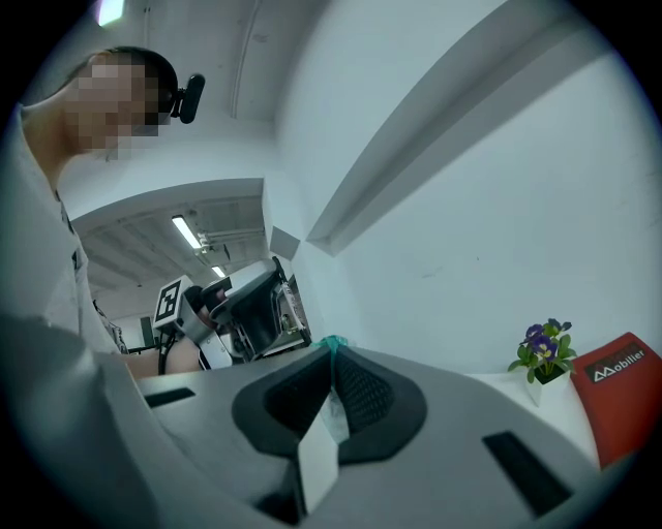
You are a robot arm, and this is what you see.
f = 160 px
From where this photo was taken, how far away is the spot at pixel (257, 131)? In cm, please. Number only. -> 126.7
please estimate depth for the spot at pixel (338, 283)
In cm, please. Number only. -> 100.7
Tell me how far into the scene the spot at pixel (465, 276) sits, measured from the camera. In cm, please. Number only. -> 38.6
